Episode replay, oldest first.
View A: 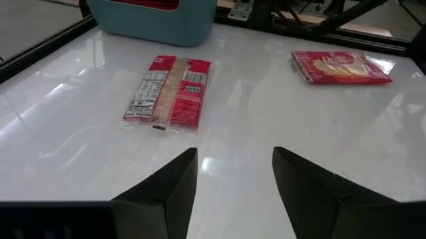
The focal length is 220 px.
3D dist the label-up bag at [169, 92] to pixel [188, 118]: 5.7 cm
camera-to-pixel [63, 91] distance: 32.8 cm
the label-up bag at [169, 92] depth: 32.2 cm
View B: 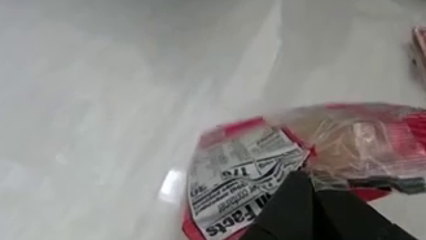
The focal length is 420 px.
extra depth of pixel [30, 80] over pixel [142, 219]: 4.2 cm
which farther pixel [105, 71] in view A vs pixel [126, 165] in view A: pixel [105, 71] in view A
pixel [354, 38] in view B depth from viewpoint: 35.7 cm
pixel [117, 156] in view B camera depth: 24.2 cm
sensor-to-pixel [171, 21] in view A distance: 39.9 cm
